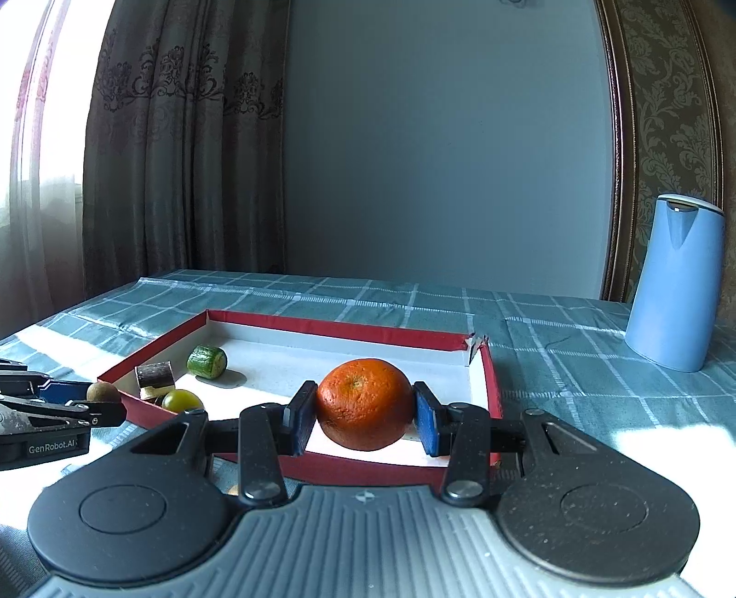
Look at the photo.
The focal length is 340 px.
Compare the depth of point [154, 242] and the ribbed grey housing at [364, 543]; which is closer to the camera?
That's the ribbed grey housing at [364, 543].
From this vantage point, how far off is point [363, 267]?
The depth is 1.310 meters.
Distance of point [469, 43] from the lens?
That's 0.891 meters.
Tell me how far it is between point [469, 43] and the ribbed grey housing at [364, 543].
Around 1.319 meters.
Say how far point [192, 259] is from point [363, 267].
Approximately 0.631 meters.
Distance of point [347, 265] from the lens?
The camera is 1.337 meters from point [347, 265].
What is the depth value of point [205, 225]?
1.045 meters or so.
